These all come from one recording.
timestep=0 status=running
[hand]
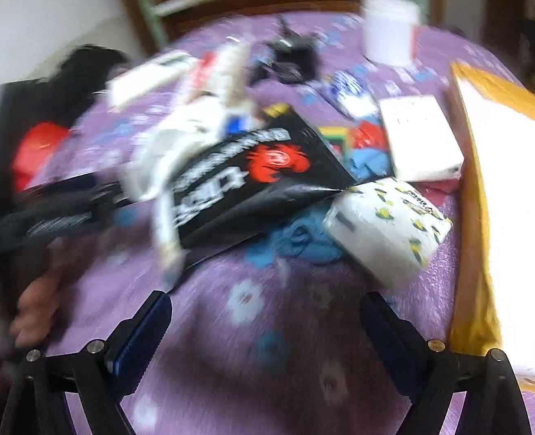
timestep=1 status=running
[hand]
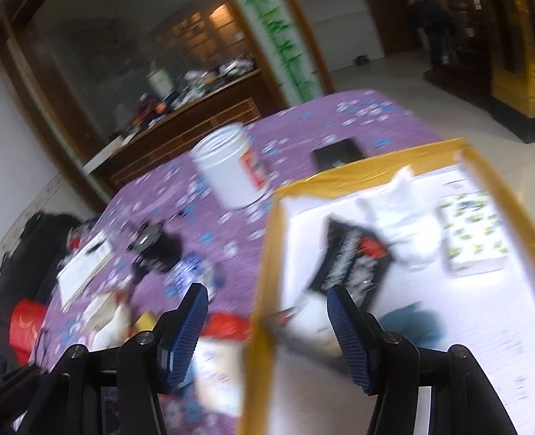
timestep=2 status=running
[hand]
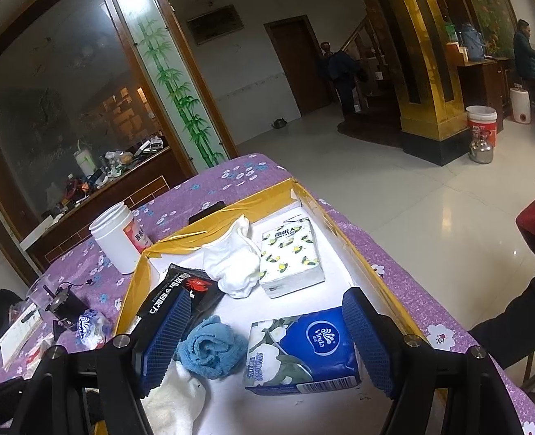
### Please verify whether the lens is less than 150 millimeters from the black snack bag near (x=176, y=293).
yep

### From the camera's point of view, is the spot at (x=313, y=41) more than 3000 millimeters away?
yep

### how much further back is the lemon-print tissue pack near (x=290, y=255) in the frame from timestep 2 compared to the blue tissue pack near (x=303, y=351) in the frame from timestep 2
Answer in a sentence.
How much farther the lemon-print tissue pack near (x=290, y=255) in the frame from timestep 2 is than the blue tissue pack near (x=303, y=351) in the frame from timestep 2 from the camera: 82 millimeters.

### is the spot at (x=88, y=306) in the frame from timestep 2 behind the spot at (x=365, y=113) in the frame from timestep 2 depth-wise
nope

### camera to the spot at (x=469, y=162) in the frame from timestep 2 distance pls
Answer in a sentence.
The spot at (x=469, y=162) in the frame from timestep 2 appears at a camera distance of 1507 millimeters.

